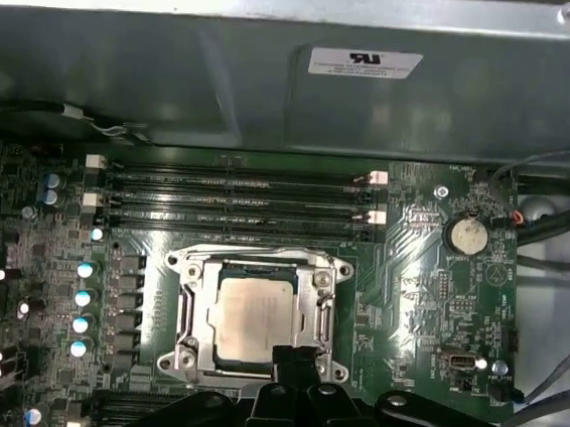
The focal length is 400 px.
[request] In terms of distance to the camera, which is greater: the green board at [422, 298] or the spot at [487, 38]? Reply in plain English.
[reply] Seen from the camera, of the green board at [422, 298] and the spot at [487, 38] the further one is the green board at [422, 298].
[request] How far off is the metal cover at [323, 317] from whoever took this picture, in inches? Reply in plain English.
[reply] From the viewpoint of this photo, the metal cover at [323, 317] is 8.3 in away.
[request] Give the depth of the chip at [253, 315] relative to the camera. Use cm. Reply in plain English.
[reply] The distance between the lens and the chip at [253, 315] is 20.8 cm.
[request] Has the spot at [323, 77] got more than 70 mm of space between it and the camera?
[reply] Yes
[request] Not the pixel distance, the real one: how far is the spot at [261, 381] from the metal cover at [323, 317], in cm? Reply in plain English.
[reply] From the spot at [261, 381] to the metal cover at [323, 317] it is 4.7 cm.
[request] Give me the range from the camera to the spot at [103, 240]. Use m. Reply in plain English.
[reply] Measured from the camera, the spot at [103, 240] is 0.214 m away.
